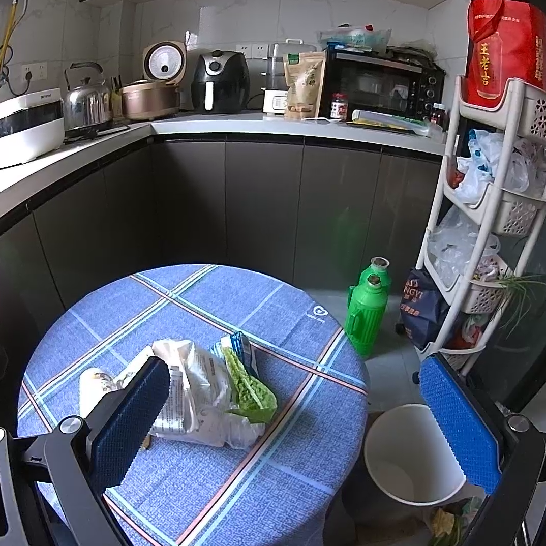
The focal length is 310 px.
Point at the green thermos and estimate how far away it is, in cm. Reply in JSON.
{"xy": [367, 309], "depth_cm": 103.9}
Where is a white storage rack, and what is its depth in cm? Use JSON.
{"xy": [494, 218], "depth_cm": 69.3}
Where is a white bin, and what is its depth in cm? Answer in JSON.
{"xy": [413, 457], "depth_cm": 52.9}
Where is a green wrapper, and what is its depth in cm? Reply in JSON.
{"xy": [250, 391], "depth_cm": 36.3}
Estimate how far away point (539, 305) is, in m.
0.711
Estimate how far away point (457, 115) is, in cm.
80.9
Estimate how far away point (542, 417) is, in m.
0.929
